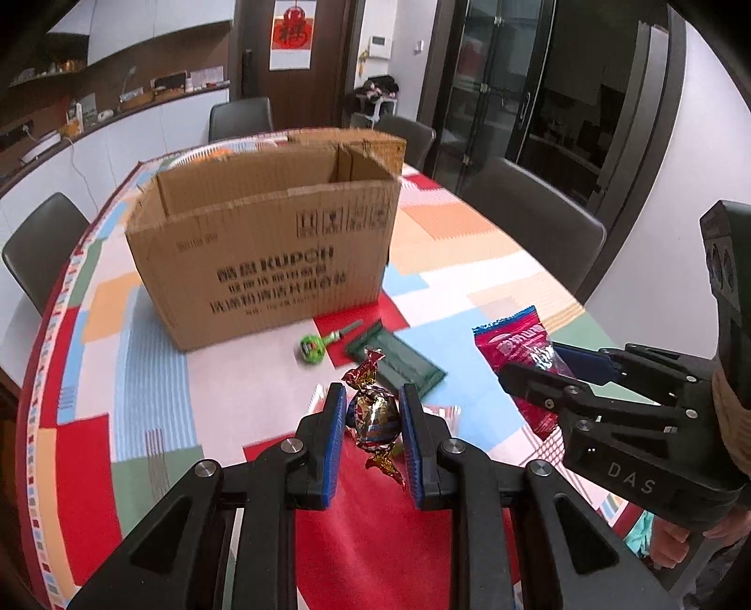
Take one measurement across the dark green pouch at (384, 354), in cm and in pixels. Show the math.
Real span ≈ 9.1 cm
Endpoints: (359, 334), (431, 391)
Apparent span = sqrt((431 - 359)^2 + (391 - 334)^2) = 92 px
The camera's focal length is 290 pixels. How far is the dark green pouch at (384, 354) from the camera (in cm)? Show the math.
Depth = focal length * real span / apparent span = 290 * 9.1 / 92 = 28.7 cm
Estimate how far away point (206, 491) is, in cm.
5.3
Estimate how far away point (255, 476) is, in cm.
6.1
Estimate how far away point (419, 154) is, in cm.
72.9
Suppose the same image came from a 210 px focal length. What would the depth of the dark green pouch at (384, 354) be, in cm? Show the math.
Depth = focal length * real span / apparent span = 210 * 9.1 / 92 = 20.8 cm
